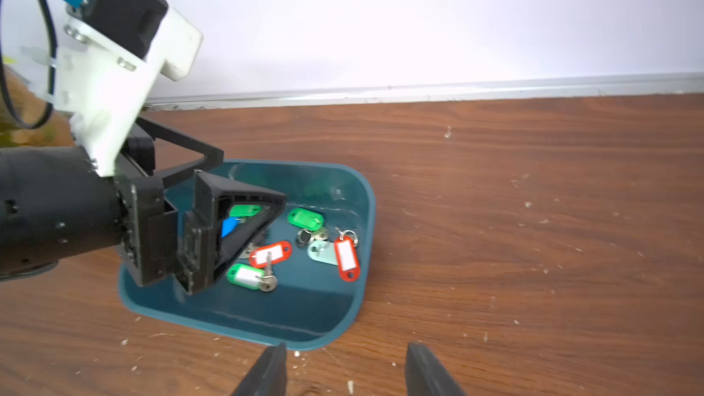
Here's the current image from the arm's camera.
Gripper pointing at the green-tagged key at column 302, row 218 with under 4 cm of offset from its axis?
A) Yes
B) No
B)
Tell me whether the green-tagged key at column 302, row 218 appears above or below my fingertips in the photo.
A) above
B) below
A)
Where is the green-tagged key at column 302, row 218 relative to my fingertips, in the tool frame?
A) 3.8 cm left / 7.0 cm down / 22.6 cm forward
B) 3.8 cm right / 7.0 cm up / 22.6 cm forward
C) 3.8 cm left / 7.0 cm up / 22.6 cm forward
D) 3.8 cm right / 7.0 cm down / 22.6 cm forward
A)
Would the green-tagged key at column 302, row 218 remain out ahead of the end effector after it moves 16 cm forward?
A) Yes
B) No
A)
